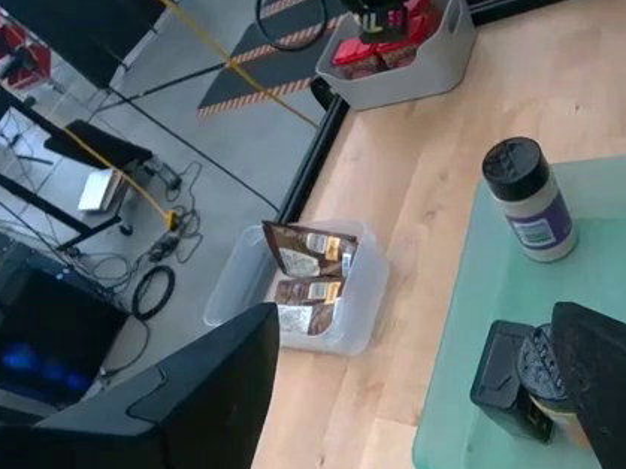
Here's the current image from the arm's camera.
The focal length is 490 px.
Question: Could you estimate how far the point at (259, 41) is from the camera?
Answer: About 11.9 ft

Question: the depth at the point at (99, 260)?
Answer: About 10.2 ft

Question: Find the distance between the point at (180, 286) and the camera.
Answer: About 7.9 ft

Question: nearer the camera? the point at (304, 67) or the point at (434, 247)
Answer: The point at (434, 247)

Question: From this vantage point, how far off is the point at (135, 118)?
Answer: About 14.2 ft

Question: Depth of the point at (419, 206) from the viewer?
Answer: About 1.7 ft

